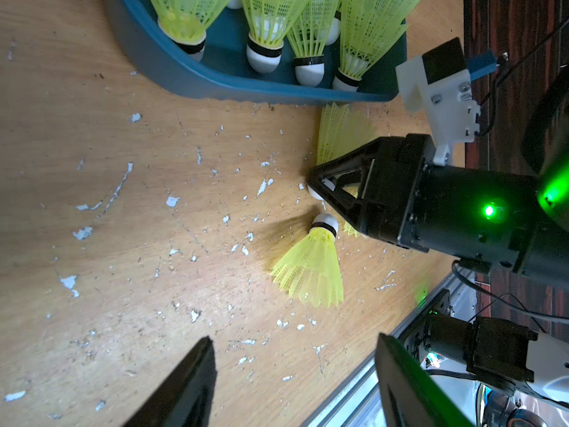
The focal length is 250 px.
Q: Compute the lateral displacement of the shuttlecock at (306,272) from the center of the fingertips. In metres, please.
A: Compared with the fingertips, the shuttlecock at (306,272) sits off to the side by 0.017 m right.
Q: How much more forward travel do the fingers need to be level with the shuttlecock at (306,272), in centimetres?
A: Looking down the gripper's axis, the fingertips are behind the shuttlecock at (306,272) by 12.4 cm.
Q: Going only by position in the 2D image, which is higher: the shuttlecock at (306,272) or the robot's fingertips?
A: In the 2D image, the shuttlecock at (306,272) appears higher than the robot's fingertips.
